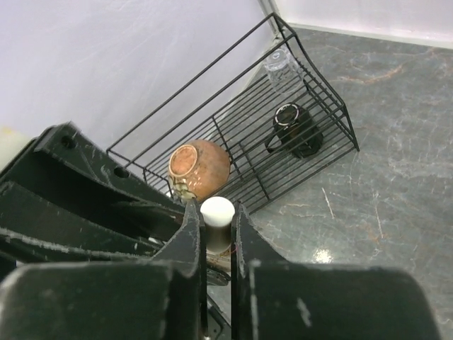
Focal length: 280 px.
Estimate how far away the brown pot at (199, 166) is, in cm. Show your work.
True size ≈ 11.5 cm
Edge pixels: (199, 139), (199, 200)
Size in pixels = 200 - 139 = 61 px
Distance from the camera = focal length * true size / size in pixels = 280 * 11.5 / 61 = 52.8 cm
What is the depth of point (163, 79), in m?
0.70
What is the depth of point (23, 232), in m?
0.13
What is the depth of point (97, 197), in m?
0.17
